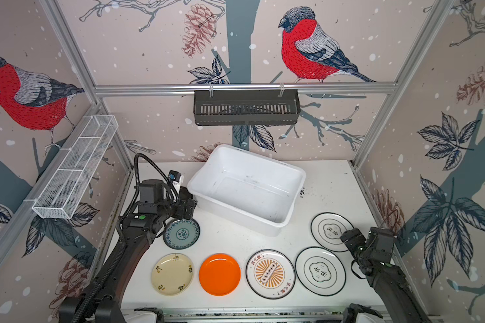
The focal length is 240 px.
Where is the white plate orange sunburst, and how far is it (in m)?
(270, 272), 0.870 m
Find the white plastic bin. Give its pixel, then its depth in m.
(256, 190), 1.128 m
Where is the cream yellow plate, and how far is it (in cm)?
(173, 272), 87.6 cm
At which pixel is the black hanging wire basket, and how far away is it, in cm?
(236, 107), 107.1 cm
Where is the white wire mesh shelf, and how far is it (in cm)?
(83, 149), 85.4 cm
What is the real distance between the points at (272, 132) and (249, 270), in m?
0.640
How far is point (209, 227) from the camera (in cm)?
99.8
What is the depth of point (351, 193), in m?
1.115
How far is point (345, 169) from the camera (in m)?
1.212
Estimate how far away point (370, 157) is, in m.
1.184
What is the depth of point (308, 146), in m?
1.207
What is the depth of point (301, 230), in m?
0.985
